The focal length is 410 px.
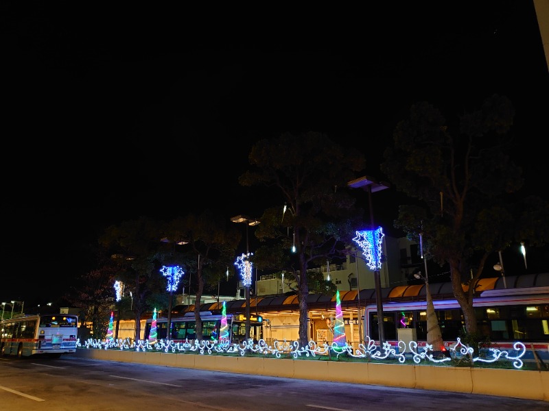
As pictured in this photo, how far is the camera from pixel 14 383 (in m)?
12.4

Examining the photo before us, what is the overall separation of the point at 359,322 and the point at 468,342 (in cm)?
1487

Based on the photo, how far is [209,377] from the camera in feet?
48.9

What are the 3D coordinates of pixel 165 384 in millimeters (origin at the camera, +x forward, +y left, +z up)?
(12414, 3280, -5411)

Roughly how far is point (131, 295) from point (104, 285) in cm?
452

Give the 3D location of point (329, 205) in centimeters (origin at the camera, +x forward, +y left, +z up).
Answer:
(1828, -242, 2)

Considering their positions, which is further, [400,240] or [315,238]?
[400,240]

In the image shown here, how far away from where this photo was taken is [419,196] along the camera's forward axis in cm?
1501

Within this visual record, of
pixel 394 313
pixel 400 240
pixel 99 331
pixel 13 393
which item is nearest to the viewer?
pixel 13 393

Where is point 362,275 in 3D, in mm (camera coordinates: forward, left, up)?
(43781, -9378, -7407)

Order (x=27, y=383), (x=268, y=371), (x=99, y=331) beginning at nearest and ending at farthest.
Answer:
(x=27, y=383)
(x=268, y=371)
(x=99, y=331)

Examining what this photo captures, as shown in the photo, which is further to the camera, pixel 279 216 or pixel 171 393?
pixel 279 216

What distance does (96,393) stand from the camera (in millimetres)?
10469

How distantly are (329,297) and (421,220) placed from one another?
15970mm

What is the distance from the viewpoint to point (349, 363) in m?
13.5

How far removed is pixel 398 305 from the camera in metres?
20.2

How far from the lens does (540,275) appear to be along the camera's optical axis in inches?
746

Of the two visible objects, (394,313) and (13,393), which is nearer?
(13,393)

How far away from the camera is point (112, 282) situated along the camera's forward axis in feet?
113

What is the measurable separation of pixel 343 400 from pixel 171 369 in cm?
1140

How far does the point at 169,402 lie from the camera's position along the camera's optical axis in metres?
9.08

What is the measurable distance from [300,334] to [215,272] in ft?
28.1

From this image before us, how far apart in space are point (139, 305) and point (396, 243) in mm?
27419
